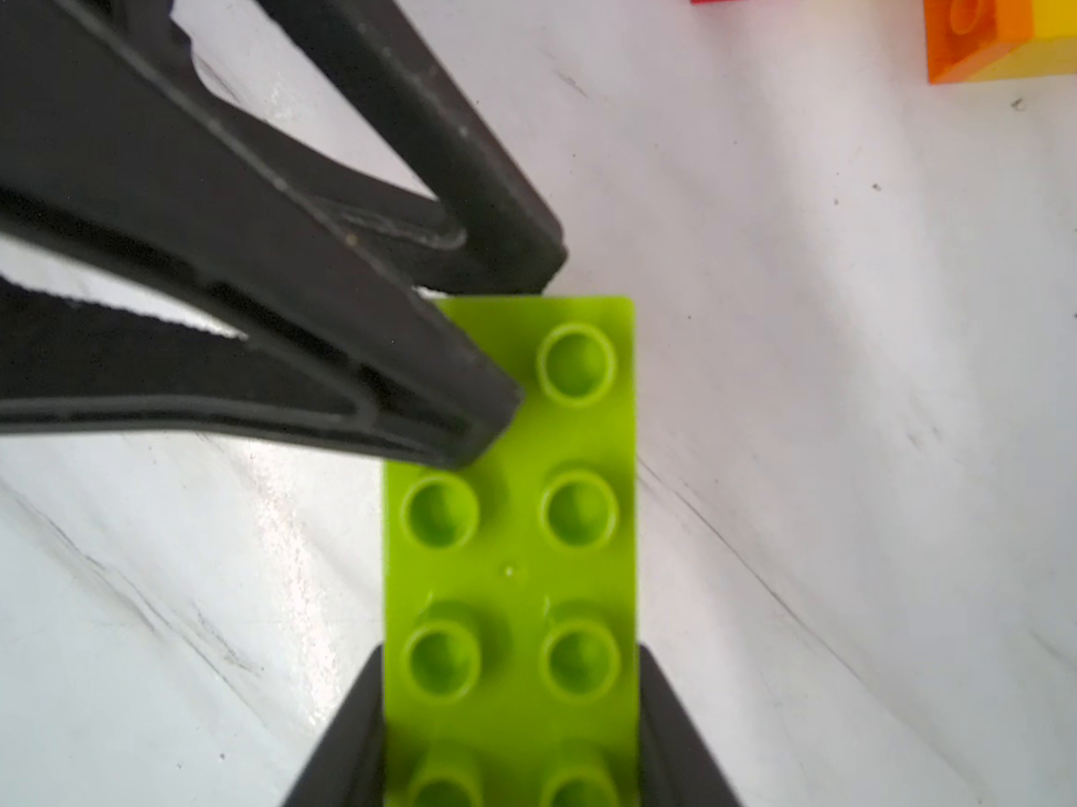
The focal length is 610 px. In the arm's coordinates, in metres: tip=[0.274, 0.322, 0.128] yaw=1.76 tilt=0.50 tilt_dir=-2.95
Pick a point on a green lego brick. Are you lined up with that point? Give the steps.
Green lego brick: at (506, 566)
Spot straight below the gripper: (512, 691)
Gap right in the image ≈ -0.002 m
Gap up in the image ≈ 0.024 m
Image right, in the arm's axes = (cos(yaw), sin(yaw)) = (cos(1.76), sin(1.76)) = (-0.188, 0.982)
Image up, in the arm's axes = (-sin(yaw), cos(yaw)) = (-0.982, -0.188)
Move = gap right × image right + gap up × image up = -0.002 × (-0.188, 0.982) + 0.024 × (-0.982, -0.188) = (-0.023, -0.006) m
Target = tip + move = (0.274, 0.322) + (-0.023, -0.006) = (0.251, 0.316) m
Distance to move = √((-0.023)² + (-0.006)²) = 0.024 m
Lined up (within 0.02 m)? 0.024 ≥ 0.02, so no
